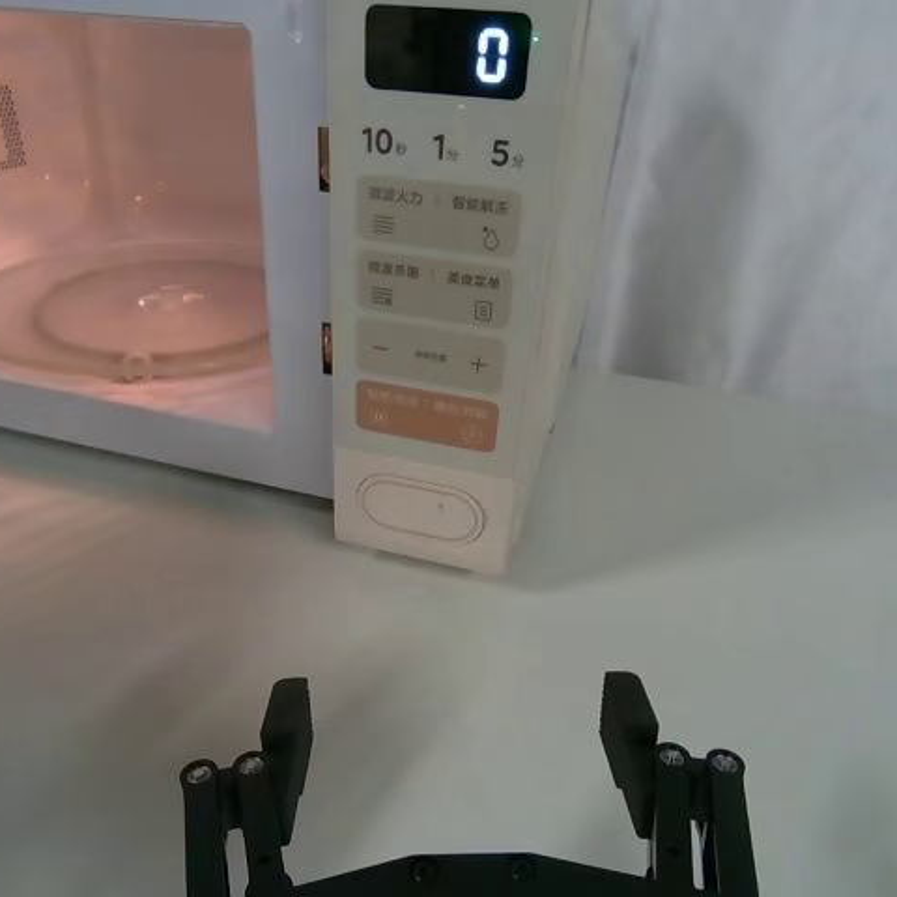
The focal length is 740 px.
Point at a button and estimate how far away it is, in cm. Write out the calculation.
Location: (427, 511)
Endpoints: (358, 495), (484, 522)
Apparent span = √((484 − 358)² + (522 − 495)²) = 129 px
Physical span ≈ 5.7 cm
Depth = focal length × physical span / apparent span = 740 × 5.7 / 129 = 32.7 cm
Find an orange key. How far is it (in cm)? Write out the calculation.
Location: (427, 421)
Endpoints: (358, 403), (496, 428)
Apparent span = √((496 − 358)² + (428 − 403)²) = 140 px
Physical span ≈ 5.7 cm
Depth = focal length × physical span / apparent span = 740 × 5.7 / 140 = 30.1 cm
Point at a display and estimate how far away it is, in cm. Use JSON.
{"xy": [451, 53], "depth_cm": 22.6}
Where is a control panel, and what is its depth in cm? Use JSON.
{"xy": [432, 281], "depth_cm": 26.6}
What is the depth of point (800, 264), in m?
0.55
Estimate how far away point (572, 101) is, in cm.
22.9
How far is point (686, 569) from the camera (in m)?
0.36
